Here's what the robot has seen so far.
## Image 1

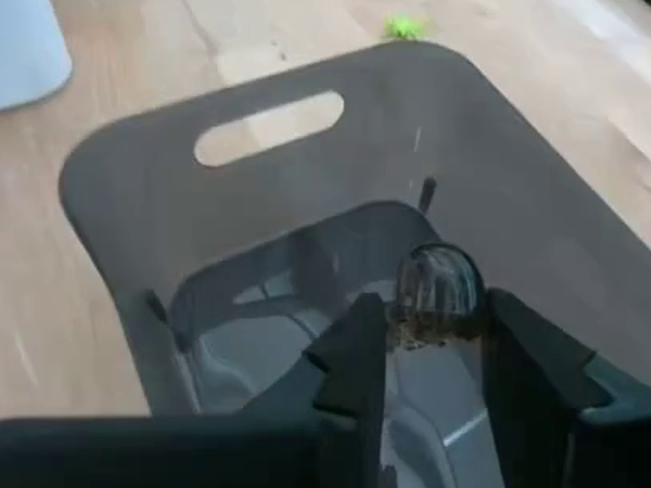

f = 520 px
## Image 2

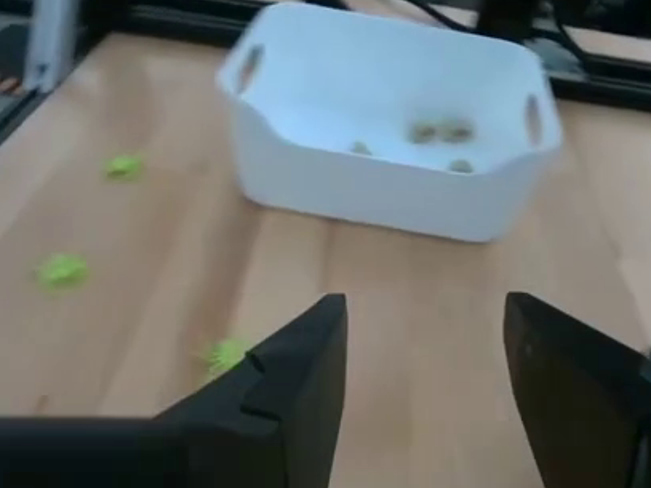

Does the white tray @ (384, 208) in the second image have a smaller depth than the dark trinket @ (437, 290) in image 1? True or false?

False.

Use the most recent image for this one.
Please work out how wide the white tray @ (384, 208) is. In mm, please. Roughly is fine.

About 185 mm.

